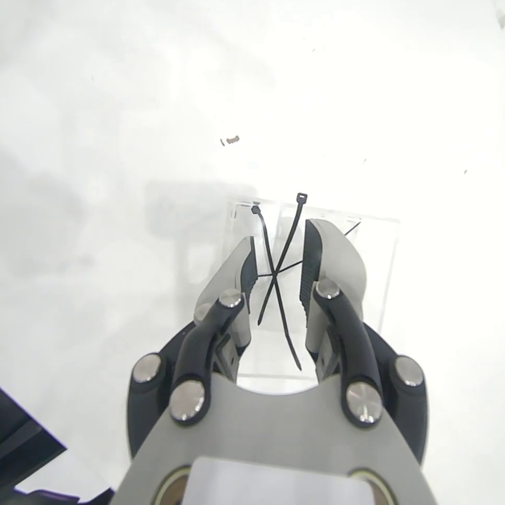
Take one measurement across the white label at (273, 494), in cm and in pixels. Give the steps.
Physical size ~ 3.6 cm
Opposite edges: (184, 494), (374, 494)
Apparent size = 374 - 184 = 190 px
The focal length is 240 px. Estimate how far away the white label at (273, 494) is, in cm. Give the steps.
Distance from the camera = focal length * physical size / apparent size = 240 * 3.6 / 190 = 4.5 cm
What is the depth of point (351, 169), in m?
0.160
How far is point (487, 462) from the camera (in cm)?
19.9
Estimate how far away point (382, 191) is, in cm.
16.4
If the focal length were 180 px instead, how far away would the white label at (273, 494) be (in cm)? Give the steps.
Distance from the camera = focal length * physical size / apparent size = 180 * 3.6 / 190 = 3.4 cm
